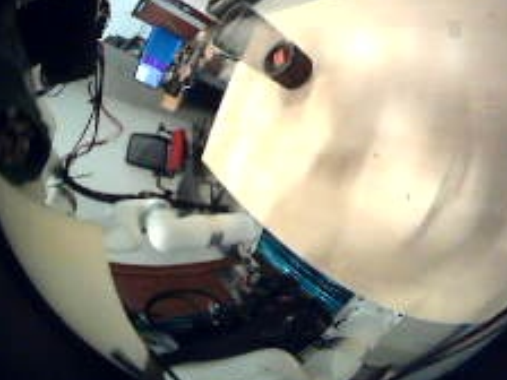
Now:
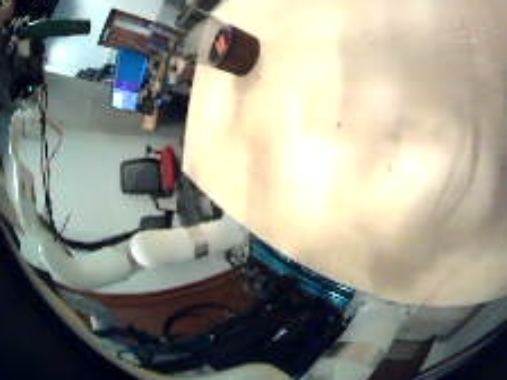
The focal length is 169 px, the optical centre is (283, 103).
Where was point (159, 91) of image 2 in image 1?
[188, 76]
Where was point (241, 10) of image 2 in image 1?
[295, 25]
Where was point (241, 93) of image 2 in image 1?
[284, 105]
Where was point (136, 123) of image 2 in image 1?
[156, 100]
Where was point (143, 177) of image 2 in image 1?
[149, 152]
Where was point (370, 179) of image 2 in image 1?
[389, 203]
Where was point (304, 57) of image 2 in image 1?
[353, 90]
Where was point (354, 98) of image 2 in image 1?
[390, 136]
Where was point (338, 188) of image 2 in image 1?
[362, 206]
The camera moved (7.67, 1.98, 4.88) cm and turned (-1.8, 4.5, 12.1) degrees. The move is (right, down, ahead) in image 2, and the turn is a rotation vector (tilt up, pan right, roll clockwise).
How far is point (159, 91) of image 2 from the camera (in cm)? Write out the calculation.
Match in image 1: (188, 76)
Lens distortion: too large to triangulate
Depth by eye ≈ 113.4 cm
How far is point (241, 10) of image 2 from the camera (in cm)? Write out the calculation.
Match in image 1: (295, 25)
Lens distortion: too large to triangulate
Depth by eye ≈ 54.1 cm
